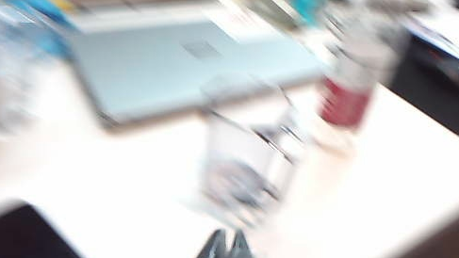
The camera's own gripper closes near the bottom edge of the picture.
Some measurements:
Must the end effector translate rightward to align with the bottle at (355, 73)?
Yes.
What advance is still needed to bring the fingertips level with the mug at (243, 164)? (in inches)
8.6 inches.
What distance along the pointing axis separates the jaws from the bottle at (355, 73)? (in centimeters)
32.4 centimeters.
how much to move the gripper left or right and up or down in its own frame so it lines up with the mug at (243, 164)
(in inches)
0.6 inches left / 6.5 inches down.
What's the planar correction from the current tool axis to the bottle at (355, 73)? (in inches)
3.7 inches right / 5.2 inches down.
